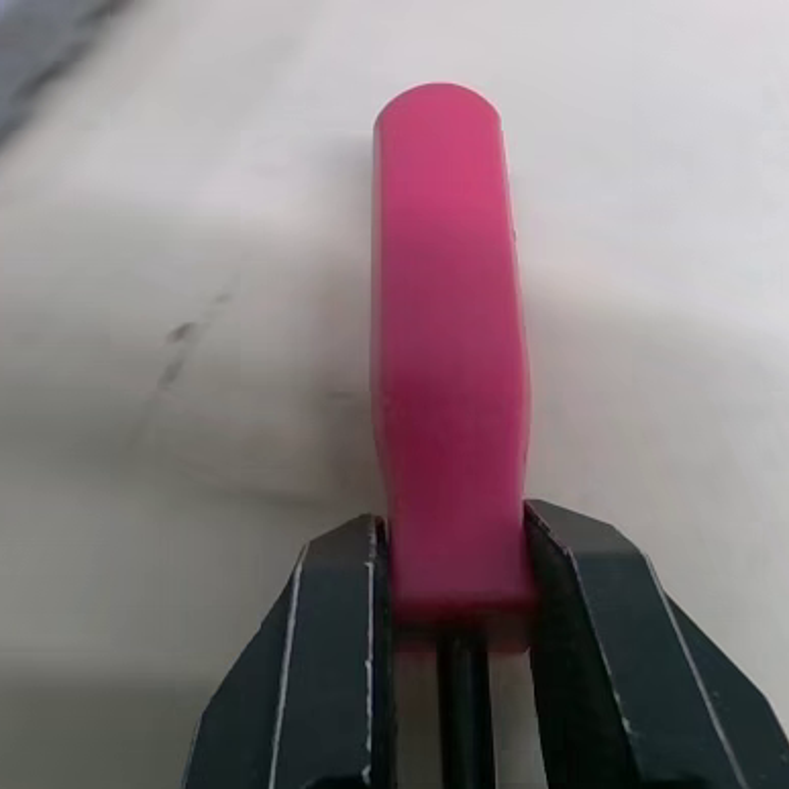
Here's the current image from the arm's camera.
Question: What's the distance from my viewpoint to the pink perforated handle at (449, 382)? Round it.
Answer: It's about 10 cm away.

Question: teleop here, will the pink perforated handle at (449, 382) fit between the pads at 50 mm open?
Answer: yes

